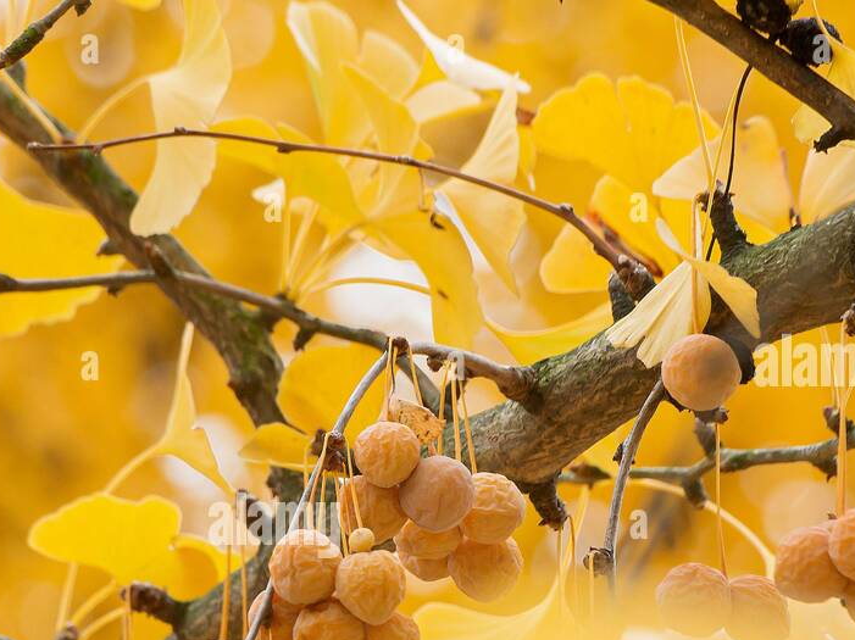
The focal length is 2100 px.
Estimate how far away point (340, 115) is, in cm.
62.3
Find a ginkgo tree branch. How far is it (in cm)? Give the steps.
Position in the image: (417, 163)
Edge pixels: (27, 145), (640, 263)
Size in the image = √((640 - 27)² + (263 - 145)²) = 624 px
Physical size ≈ 15.9 cm
Depth = focal length · physical size / size in the image = 2100 · 15.9 / 624 = 53.5 cm
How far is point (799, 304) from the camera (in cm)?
53.2
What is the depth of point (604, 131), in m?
0.662
